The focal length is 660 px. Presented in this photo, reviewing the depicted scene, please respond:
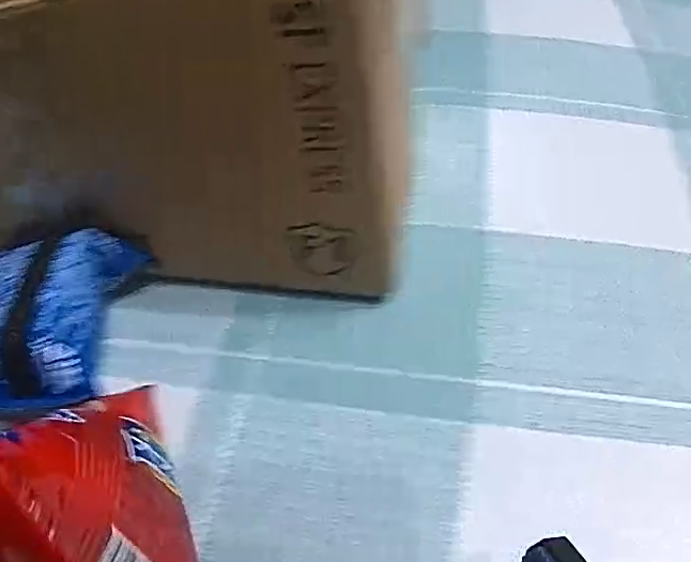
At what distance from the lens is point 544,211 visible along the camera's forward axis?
0.240 m

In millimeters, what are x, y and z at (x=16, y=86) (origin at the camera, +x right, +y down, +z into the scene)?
(-94, -61, 172)

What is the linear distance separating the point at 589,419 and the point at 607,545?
38 mm

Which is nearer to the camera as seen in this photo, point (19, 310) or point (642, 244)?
point (19, 310)

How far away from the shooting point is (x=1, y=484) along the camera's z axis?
0.087 meters

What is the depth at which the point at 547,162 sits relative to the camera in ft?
0.855

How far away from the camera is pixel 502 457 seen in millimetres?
172

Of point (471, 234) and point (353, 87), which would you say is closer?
point (353, 87)

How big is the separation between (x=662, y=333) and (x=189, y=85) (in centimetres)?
16.1

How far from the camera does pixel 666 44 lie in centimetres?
33.5

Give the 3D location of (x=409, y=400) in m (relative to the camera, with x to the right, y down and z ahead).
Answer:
(0.019, 0.034, 0.188)

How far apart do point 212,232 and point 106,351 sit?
0.055m

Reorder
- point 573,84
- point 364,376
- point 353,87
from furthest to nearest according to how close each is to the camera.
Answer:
point 573,84 > point 364,376 > point 353,87

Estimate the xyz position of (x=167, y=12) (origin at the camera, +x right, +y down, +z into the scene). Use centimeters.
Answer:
(-4.1, -6.7, 14.8)

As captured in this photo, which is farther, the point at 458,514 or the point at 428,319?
the point at 428,319

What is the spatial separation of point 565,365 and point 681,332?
46mm

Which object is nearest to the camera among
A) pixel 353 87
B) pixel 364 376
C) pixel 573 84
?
pixel 353 87

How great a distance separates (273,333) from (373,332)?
0.106 ft

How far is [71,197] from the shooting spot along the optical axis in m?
0.205

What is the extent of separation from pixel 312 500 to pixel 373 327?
2.42 inches

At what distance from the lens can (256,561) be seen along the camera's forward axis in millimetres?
157

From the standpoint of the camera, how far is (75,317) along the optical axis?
0.602 feet

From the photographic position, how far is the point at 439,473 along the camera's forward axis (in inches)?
6.73
